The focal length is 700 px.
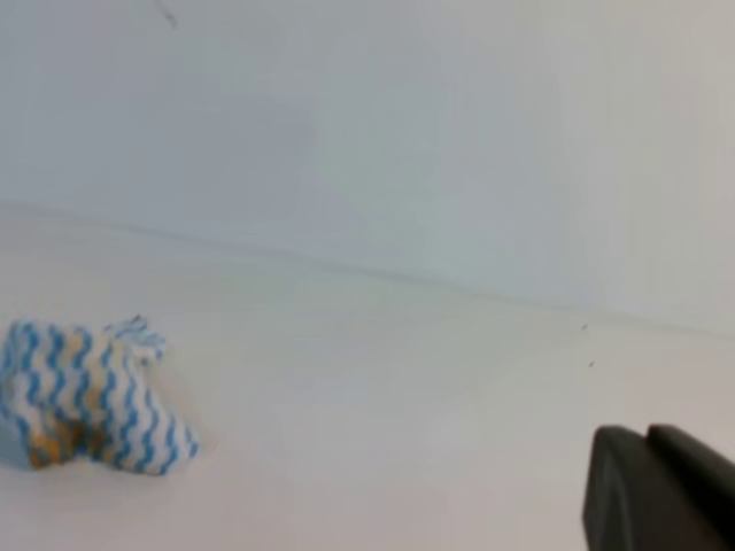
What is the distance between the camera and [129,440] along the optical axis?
42.0 cm

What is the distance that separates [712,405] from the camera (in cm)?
59.4

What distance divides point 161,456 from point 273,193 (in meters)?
0.28

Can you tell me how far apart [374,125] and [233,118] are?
0.396 ft

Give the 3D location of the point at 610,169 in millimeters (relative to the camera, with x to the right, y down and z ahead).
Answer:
(221, -109, 607)

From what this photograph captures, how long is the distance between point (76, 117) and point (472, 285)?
38.7 centimetres

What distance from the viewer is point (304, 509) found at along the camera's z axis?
430 mm

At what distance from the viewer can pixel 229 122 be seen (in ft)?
1.97

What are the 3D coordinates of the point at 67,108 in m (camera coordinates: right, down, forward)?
(-0.246, -0.160, 0.602)

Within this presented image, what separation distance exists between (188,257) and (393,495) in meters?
0.29

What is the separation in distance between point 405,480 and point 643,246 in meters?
0.34

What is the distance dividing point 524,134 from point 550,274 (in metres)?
0.14

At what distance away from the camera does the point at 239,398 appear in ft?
1.62

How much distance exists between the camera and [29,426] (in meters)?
0.40

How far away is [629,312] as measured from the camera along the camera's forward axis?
68.4 cm

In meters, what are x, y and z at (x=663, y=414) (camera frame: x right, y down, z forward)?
(0.250, 0.097, 0.571)

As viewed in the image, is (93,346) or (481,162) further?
(481,162)

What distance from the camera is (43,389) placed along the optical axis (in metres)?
0.40

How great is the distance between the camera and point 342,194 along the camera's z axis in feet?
2.07

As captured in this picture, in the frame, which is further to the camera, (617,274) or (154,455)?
(617,274)

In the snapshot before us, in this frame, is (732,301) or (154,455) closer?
(154,455)
